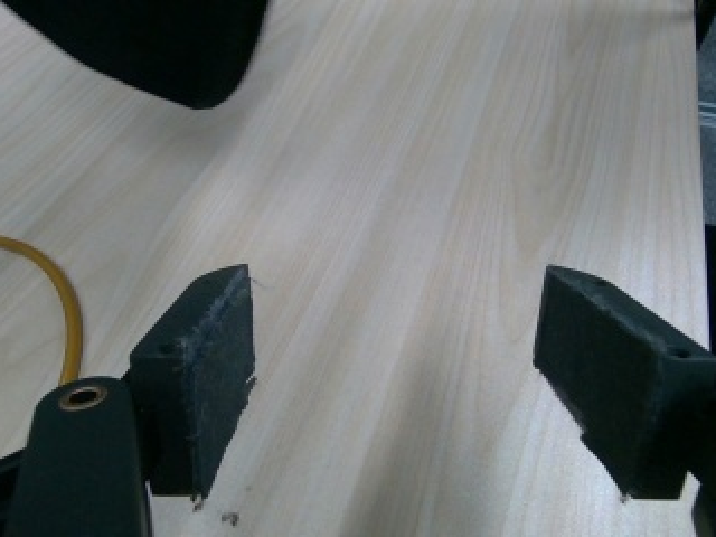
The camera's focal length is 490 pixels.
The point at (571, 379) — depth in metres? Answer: 0.09
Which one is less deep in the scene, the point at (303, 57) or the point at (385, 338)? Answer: point at (385, 338)
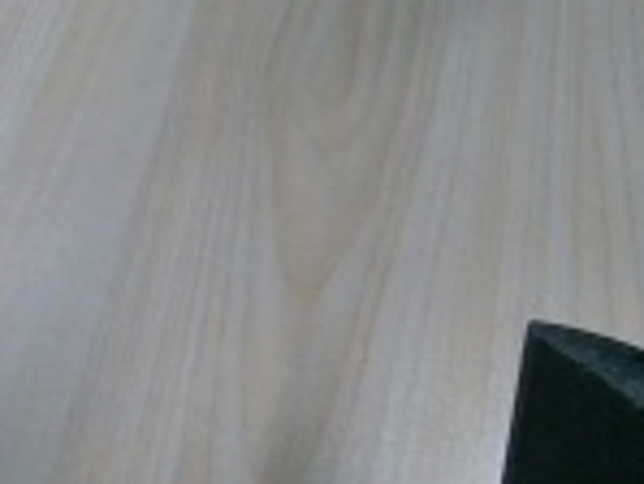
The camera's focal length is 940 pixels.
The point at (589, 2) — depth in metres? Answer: 0.25
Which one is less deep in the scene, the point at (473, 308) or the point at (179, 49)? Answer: point at (473, 308)
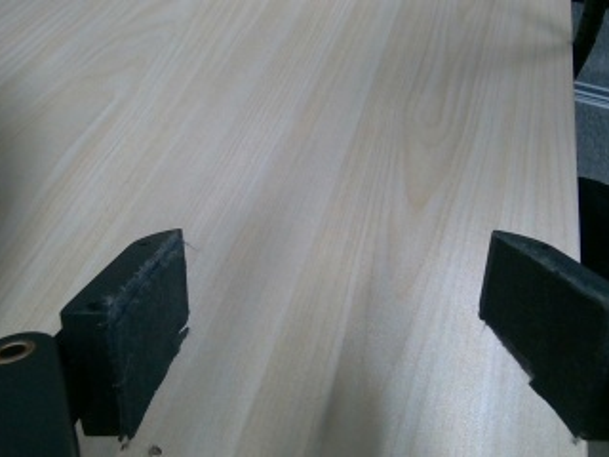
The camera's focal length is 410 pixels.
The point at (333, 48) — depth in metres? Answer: 0.24
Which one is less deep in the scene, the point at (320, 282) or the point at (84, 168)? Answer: point at (320, 282)
